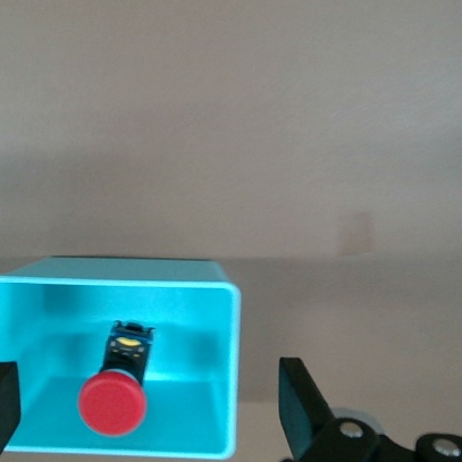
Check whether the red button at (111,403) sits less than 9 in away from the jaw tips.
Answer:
Yes
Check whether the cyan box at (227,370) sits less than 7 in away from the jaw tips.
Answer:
Yes
